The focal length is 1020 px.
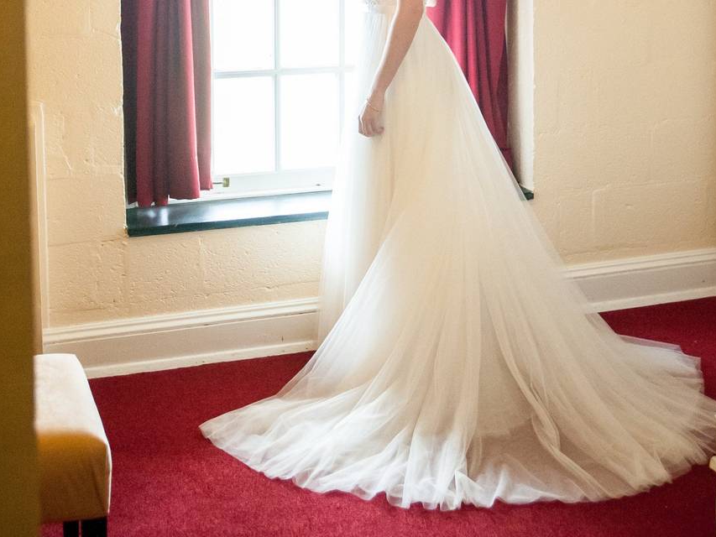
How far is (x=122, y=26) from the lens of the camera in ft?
11.3

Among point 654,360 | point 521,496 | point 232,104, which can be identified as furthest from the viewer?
point 232,104

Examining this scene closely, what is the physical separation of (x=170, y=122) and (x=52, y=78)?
45 centimetres

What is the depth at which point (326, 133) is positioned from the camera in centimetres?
404

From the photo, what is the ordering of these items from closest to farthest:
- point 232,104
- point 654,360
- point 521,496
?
1. point 521,496
2. point 654,360
3. point 232,104

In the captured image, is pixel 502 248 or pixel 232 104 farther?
pixel 232 104

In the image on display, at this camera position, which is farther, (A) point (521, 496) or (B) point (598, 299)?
(B) point (598, 299)

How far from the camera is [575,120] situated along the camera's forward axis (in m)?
3.89

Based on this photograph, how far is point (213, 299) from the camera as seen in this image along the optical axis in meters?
3.54

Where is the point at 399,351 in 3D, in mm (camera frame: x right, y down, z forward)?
(110, 223, 2723)

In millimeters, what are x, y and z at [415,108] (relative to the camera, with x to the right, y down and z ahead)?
(164, -453, 2894)

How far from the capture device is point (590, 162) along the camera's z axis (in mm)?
3943

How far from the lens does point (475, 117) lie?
116 inches

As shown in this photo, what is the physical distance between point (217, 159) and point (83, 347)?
96 centimetres

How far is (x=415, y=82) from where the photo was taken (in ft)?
9.54

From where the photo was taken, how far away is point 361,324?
9.41 feet

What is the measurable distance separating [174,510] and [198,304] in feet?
3.79

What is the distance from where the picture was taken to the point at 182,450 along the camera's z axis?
281cm

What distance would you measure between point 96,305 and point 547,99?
181 centimetres

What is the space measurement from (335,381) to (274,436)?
256 mm

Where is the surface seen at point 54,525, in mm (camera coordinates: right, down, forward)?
(-696, 591, 2346)

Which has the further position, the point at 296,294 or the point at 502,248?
the point at 296,294

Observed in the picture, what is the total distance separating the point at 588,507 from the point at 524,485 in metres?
0.16
